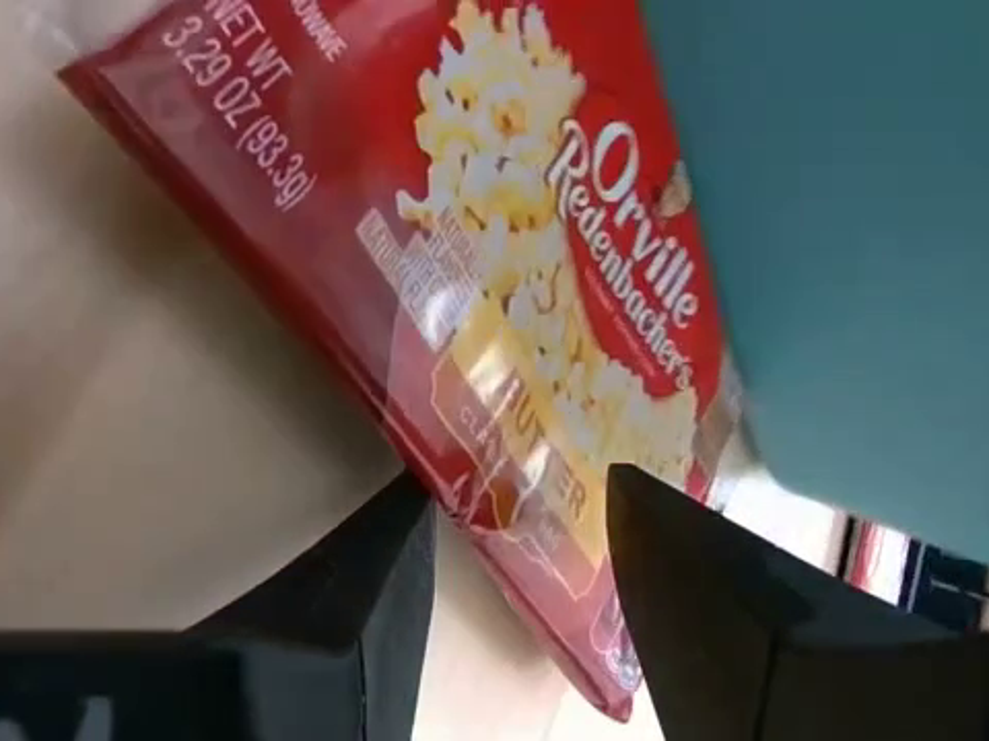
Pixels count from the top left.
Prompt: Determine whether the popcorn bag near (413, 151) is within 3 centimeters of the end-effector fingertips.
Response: No.

